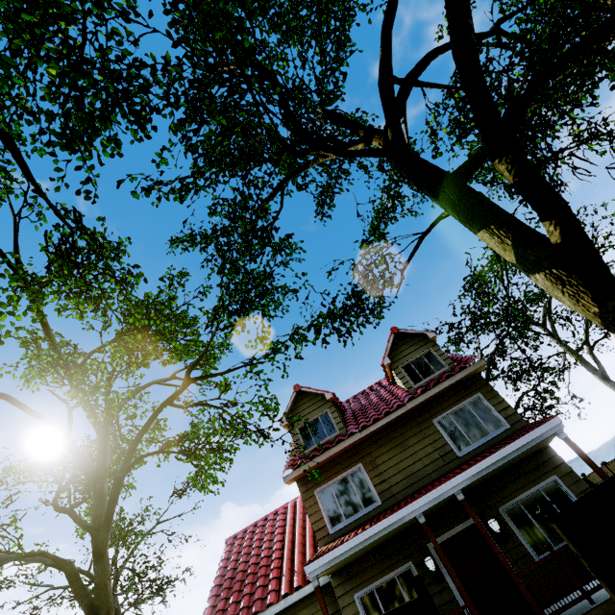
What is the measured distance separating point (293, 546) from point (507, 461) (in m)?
8.67

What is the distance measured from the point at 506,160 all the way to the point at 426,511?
29.1 ft

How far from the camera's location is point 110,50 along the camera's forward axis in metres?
6.77

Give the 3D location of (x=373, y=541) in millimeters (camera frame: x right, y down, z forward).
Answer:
(1766, 6278, 8250)

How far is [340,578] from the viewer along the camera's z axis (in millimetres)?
9477

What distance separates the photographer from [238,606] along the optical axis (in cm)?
1066

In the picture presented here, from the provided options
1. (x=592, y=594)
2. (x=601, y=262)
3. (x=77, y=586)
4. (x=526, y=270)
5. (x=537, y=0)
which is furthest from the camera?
(x=77, y=586)

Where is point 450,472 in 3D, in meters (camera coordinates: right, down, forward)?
(4.43, 5.11, 9.54)

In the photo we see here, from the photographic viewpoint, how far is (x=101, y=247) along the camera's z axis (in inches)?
340

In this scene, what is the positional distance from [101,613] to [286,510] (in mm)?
7313

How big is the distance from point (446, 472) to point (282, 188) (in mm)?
11264

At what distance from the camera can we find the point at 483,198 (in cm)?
471

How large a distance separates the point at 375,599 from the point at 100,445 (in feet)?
37.5

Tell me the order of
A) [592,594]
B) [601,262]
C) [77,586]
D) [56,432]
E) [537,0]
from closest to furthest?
1. [601,262]
2. [592,594]
3. [537,0]
4. [77,586]
5. [56,432]

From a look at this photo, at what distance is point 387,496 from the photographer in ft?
33.8

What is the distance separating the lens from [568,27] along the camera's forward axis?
8562 mm

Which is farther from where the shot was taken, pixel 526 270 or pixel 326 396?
pixel 326 396

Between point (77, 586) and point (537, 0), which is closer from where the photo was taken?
point (537, 0)

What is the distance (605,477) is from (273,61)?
61.1 feet

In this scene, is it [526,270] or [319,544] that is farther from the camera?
[319,544]

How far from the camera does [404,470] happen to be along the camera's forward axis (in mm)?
10602

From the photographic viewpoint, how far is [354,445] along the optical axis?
11508 millimetres

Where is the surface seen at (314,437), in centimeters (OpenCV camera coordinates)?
(29, 523, 1236)
